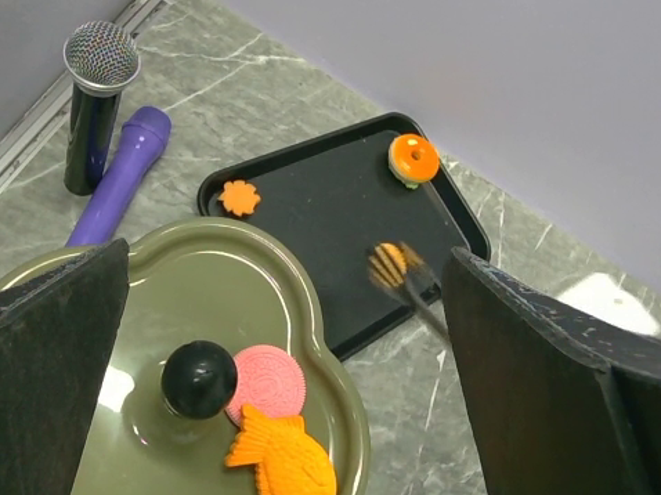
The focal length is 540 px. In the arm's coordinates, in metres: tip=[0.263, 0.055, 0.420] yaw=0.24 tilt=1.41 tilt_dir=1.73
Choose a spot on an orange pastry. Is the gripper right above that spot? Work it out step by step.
Orange pastry: at (296, 479)
Where the gripper would land: (165, 363)
Error right in the image ~ 0.063 m
Error up in the image ~ -0.051 m
Image right, in the arm's axes = (cos(yaw), sin(yaw)) = (cos(0.24), sin(0.24)) = (0.971, 0.238)
Image up, in the arm's axes = (-sin(yaw), cos(yaw)) = (-0.238, 0.971)
Move = error right * image right + error up * image up = 0.063 * (0.971, 0.238) + (-0.051) * (-0.238, 0.971) = (0.073, -0.035) m
New position = tip + move = (0.263, 0.055) + (0.073, -0.035) = (0.336, 0.020) m
Length of the move = sqrt(0.073**2 + (-0.035)**2) = 0.081 m
Lined up (within 0.02 m)? 0.081 >= 0.02, so no
